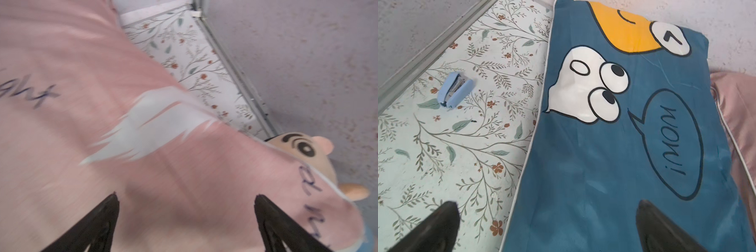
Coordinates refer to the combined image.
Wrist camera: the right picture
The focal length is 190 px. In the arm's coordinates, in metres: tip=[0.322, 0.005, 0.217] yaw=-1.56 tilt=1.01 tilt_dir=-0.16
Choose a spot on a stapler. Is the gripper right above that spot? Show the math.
Stapler: at (454, 90)
Where the gripper would land: (525, 215)
Gap right in the image: about -0.124 m
Gap up in the image: about 0.171 m
Image right, in the arm's axes = (cos(yaw), sin(yaw)) = (cos(-1.56), sin(-1.56)) = (0.011, -1.000)
Image up, in the arm's axes = (-sin(yaw), cos(yaw)) = (1.000, 0.011)
Move = gap right * image right + gap up * image up = -0.124 * (0.011, -1.000) + 0.171 * (1.000, 0.011) = (0.170, 0.126) m
Target = tip + move = (0.322, 0.005) + (0.170, 0.126) = (0.492, 0.131) m
Length of the move = sqrt(0.170^2 + 0.126^2) = 0.212 m
Lined up (within 0.02 m)? 0.212 >= 0.02, so no
